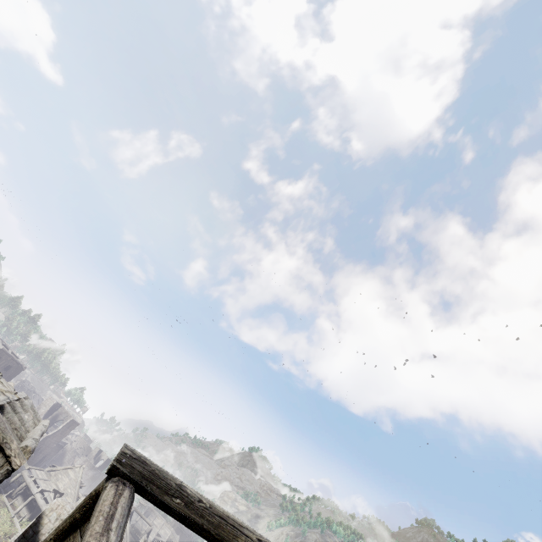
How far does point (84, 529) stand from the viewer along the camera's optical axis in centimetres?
395

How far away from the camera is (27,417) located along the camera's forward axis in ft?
45.9

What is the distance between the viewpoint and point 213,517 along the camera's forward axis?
4.41 m

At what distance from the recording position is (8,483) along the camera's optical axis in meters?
33.0

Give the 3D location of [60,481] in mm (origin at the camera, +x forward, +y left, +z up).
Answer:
(34656, 26913, -26913)

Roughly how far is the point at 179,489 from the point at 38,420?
18055 mm

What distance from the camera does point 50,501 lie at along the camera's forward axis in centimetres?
3125

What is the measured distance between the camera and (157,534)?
59.8m

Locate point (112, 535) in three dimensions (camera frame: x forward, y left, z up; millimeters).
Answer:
(3270, 1916, -3193)

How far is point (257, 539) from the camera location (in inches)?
181

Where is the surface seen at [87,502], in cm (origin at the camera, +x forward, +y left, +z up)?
(417, 282, -356)

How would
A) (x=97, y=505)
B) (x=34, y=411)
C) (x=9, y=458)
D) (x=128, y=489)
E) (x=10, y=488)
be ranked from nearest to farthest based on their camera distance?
(x=97, y=505), (x=128, y=489), (x=9, y=458), (x=34, y=411), (x=10, y=488)

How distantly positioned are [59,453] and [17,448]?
284 ft

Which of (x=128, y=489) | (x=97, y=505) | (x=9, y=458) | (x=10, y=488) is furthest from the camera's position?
(x=10, y=488)

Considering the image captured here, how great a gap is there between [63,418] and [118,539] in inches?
2817

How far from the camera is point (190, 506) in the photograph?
4.33 meters

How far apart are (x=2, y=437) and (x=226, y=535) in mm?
10061

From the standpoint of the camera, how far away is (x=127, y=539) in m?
39.5

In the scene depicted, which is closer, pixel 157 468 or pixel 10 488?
pixel 157 468

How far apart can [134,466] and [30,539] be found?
1759cm

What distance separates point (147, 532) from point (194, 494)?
6354cm

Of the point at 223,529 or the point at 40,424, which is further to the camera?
the point at 40,424
